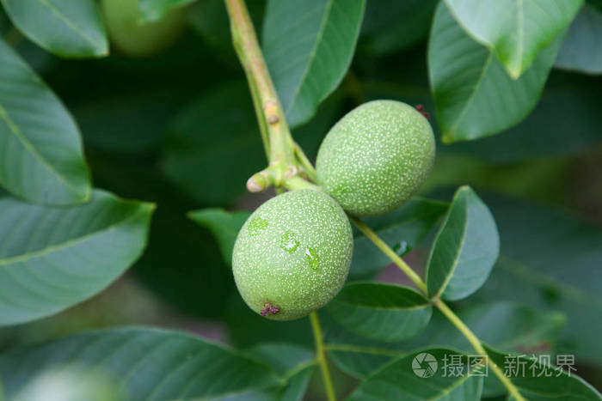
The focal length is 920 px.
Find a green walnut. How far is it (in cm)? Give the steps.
Pixel: (292, 254)
Edge pixels: (258, 312), (328, 196)
Apparent size = sqrt((328 - 258)^2 + (312 - 196)^2) = 135 px
True size: about 4.5 cm
Distance from the camera = focal length * true size / apparent size = 920 * 4.5 / 135 = 30.7 cm
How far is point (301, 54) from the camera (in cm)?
37.0
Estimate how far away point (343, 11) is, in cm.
36.6
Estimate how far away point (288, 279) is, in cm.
29.8
